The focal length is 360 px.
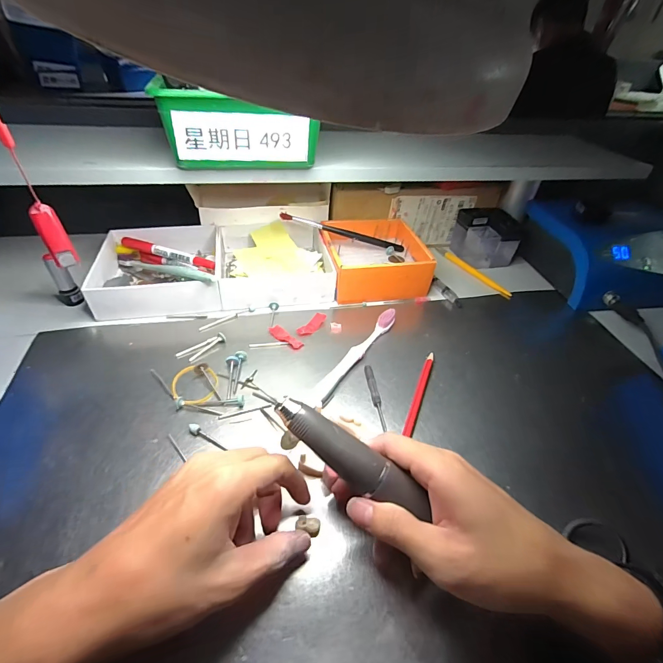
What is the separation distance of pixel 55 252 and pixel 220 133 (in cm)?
17.0

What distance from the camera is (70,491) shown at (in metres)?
0.248

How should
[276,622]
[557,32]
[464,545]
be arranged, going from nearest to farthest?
[464,545]
[276,622]
[557,32]

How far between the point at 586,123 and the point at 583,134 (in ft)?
0.054

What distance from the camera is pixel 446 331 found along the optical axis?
0.408 metres

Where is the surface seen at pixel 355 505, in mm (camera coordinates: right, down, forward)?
(14, 101, 207)

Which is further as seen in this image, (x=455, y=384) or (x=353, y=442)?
(x=455, y=384)

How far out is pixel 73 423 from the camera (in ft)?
0.944

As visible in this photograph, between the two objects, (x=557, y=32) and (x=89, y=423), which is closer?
(x=89, y=423)

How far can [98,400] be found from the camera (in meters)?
0.304

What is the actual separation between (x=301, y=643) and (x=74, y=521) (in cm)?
16.4

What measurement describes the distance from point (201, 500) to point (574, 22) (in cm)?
188.9

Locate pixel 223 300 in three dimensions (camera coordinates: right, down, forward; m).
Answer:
(-0.119, -0.035, 0.394)

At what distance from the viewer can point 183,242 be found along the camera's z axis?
476mm

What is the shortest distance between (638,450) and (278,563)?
1.174 ft

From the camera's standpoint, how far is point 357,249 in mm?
470

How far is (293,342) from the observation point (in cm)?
36.0

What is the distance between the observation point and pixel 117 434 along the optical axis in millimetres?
282

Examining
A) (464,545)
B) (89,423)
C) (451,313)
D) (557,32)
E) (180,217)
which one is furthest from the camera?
(557,32)

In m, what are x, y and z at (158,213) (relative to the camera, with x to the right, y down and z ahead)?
(-0.237, -0.162, 0.485)

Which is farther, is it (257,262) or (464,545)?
(257,262)

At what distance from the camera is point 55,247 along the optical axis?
0.863ft

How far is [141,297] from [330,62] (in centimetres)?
34.7
